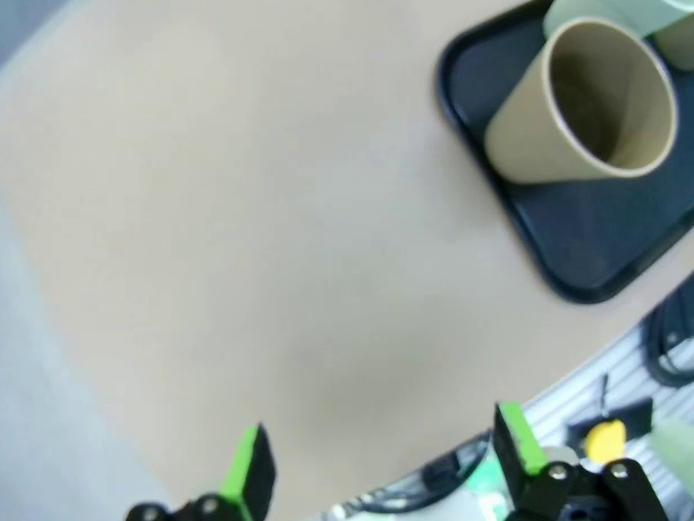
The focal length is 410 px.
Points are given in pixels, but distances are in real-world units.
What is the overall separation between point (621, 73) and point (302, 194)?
10.03 inches

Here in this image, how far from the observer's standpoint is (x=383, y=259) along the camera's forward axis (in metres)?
0.334

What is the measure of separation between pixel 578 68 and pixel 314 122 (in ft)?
0.683

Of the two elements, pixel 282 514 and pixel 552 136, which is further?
pixel 282 514

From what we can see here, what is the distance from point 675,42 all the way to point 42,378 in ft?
2.627

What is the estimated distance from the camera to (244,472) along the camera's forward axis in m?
0.099

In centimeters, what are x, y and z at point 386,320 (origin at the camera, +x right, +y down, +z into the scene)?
(3.2, 5.0, 34.0)

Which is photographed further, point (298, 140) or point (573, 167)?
point (298, 140)

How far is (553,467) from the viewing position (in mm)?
85

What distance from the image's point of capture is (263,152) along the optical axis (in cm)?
33.1

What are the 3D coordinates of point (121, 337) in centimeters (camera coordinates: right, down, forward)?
(-22.3, 7.6, 36.4)

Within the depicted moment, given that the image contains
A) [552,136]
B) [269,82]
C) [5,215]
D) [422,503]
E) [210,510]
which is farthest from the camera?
[422,503]

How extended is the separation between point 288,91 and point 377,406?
28.1cm

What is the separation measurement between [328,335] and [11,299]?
0.385 meters

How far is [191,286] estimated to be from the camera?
0.350 meters

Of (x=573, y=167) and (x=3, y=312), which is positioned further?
(x=3, y=312)

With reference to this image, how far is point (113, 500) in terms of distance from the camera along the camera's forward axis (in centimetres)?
47.4

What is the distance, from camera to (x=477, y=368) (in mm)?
338

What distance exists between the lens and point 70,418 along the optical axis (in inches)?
17.28

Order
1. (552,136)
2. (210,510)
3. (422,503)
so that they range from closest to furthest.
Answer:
(210,510), (552,136), (422,503)

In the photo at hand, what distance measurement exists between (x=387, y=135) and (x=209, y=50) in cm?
17.8

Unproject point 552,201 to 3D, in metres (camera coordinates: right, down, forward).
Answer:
(0.172, -0.050, 0.314)

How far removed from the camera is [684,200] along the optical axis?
302mm
